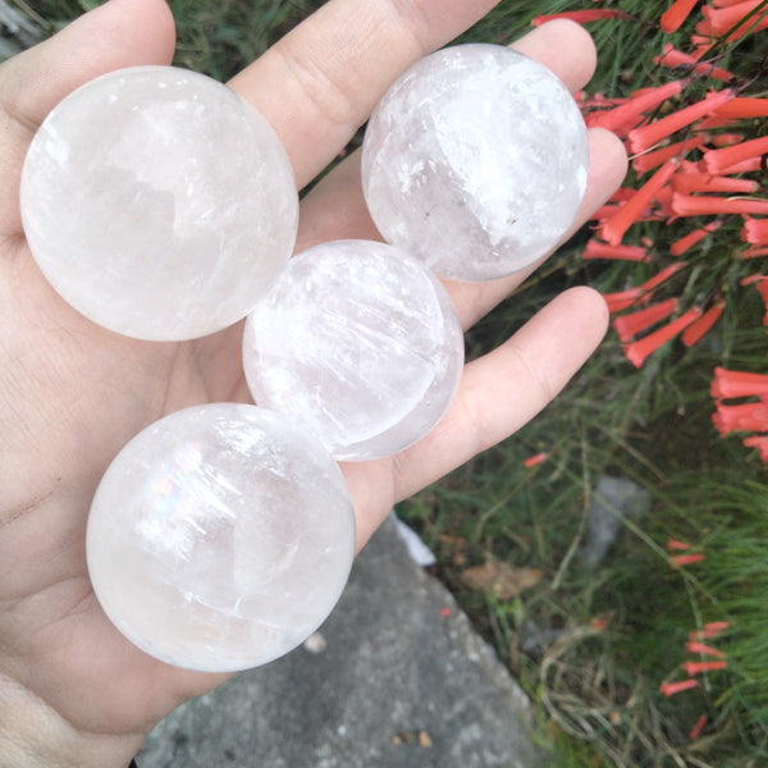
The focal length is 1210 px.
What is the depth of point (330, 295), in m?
0.23
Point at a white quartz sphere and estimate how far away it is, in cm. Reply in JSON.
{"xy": [159, 202], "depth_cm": 21.4}
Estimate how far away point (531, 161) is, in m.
0.23
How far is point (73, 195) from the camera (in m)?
0.21
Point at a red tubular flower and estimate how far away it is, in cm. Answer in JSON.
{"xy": [677, 120], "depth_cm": 23.8}
